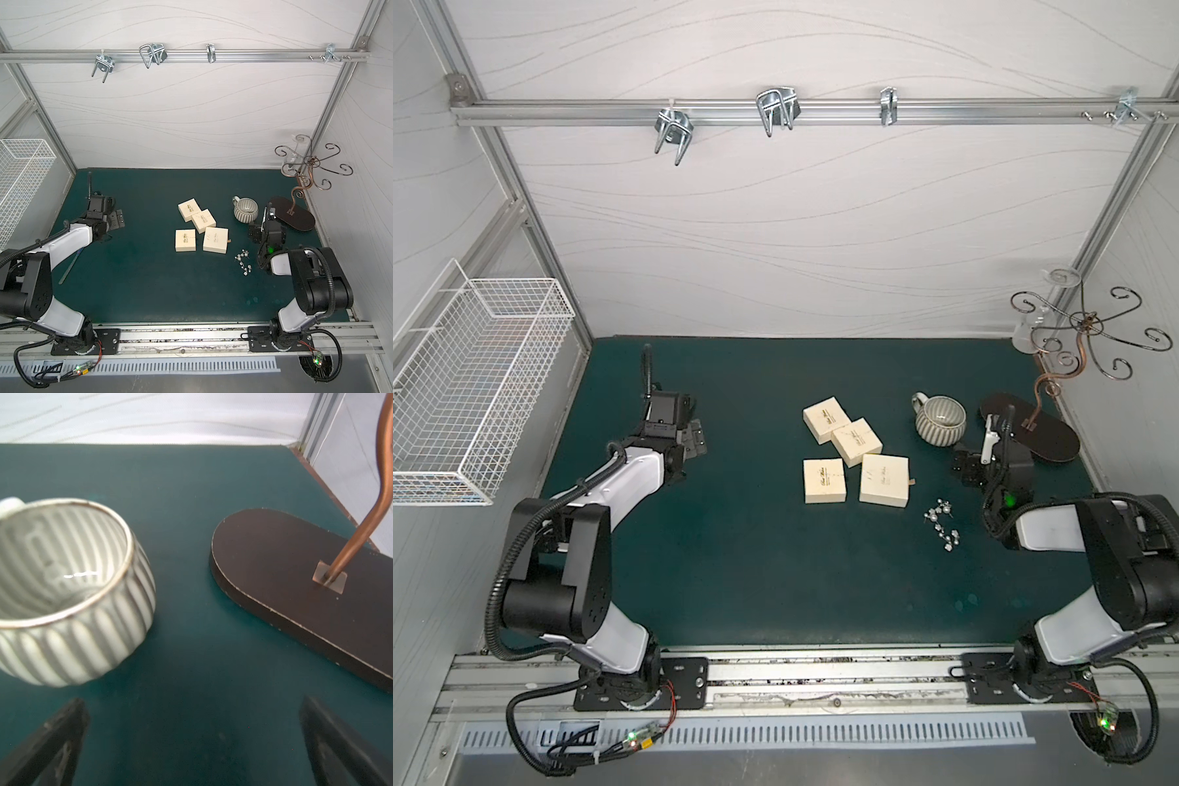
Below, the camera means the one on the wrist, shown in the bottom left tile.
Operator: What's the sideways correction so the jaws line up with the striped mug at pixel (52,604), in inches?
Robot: From here, 4in left.
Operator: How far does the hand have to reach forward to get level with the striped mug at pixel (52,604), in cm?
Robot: That'd be 8cm.
